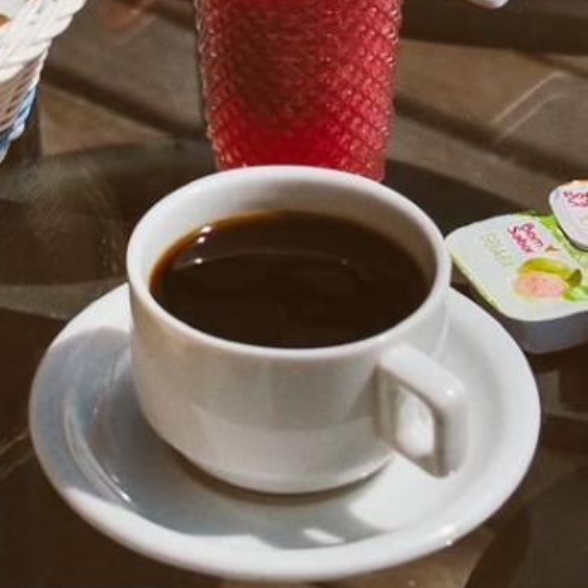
Measured end to end, the white saucer is approximately 13.8 cm.
The white saucer appears at a camera distance of 111.6 cm.
